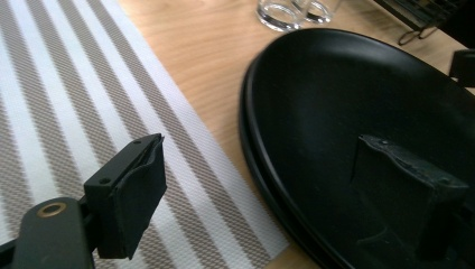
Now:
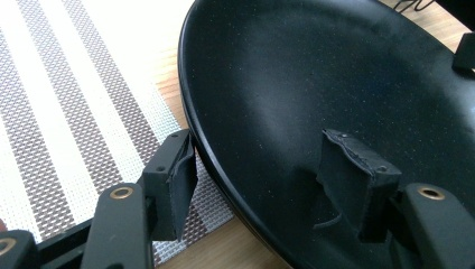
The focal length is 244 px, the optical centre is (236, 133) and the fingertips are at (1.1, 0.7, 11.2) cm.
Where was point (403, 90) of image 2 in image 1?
[420, 121]
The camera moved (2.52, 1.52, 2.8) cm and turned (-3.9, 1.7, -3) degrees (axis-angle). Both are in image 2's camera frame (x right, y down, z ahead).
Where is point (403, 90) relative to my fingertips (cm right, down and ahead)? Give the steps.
Same point in image 1: (420, 121)
Lens distortion: small
Without the rotation = (420, 121) rotated by (3.9, -1.7, 3) degrees = (410, 114)
Parallax in y = 114 − 90 = 24 px
Pixels from centre = 114 − 133 = -19 px
Depth = (focal length × move down − pixels from centre × move ahead) ÷ parallax = (244 × 1.52 − (-19) × 2.8) ÷ 24 = (370.88 − (-53.2)) ÷ 24 = 424.08 ÷ 24 = 17.7 cm
Right of the camera ≈ 12.3 cm
Down from the camera ≈ -3.2 cm
Offset = (right, down, depth) − fingertips = (12.3, -3.2, 17.7) − (1.1, 0.7, 11.2) = (11.2, -3.9, 6.5) cm
Between the fingers? no
